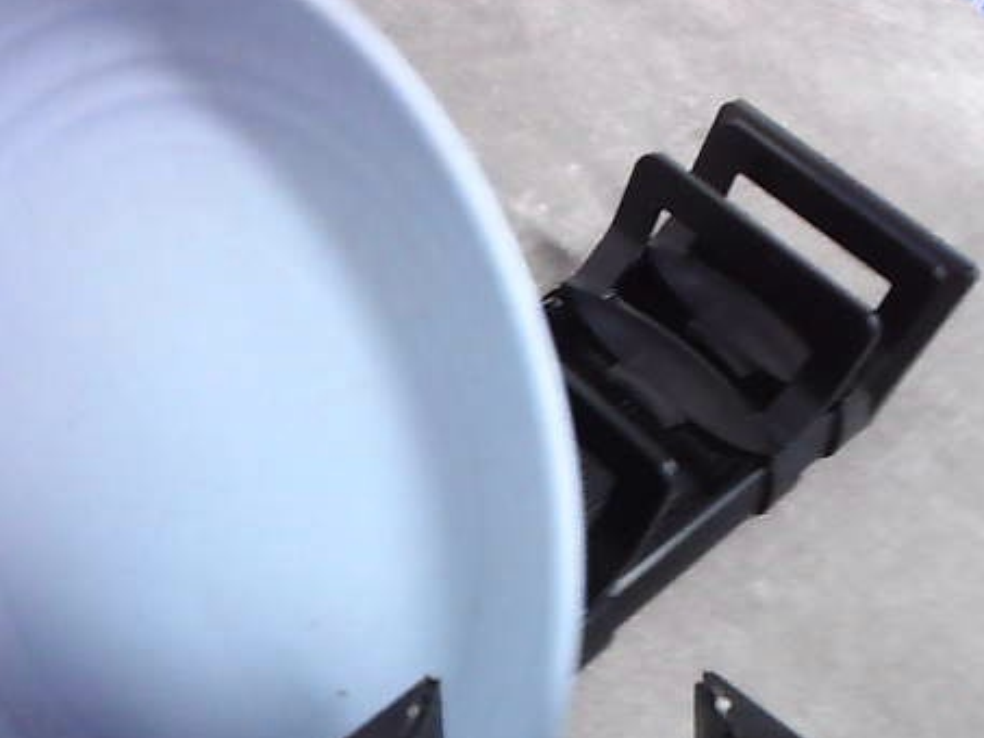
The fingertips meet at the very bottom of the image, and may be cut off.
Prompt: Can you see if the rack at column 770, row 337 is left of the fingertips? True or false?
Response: False.

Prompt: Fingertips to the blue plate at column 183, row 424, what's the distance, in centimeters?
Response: Around 11 cm, I'd say.

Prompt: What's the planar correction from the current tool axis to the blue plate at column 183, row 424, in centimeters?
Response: Go 8 cm left and 2 cm up.

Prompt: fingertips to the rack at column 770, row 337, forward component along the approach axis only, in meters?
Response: Looks like 0.25 m.

